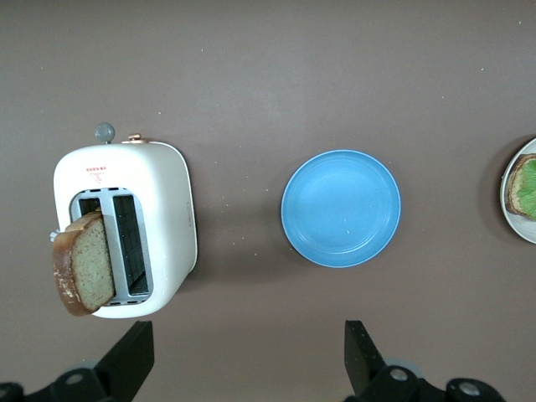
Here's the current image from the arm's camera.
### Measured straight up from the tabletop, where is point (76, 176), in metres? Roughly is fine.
0.16 meters

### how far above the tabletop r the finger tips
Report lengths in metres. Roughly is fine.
0.40 meters

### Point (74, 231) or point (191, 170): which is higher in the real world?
point (74, 231)

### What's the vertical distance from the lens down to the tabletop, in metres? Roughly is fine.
0.55 meters

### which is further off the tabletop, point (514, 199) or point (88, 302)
point (88, 302)

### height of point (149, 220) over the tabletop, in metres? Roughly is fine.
0.16 meters

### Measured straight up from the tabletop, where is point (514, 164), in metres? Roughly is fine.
0.02 meters

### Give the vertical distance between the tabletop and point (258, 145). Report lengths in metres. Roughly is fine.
0.00 meters

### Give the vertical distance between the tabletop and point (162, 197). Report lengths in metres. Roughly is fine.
0.14 meters

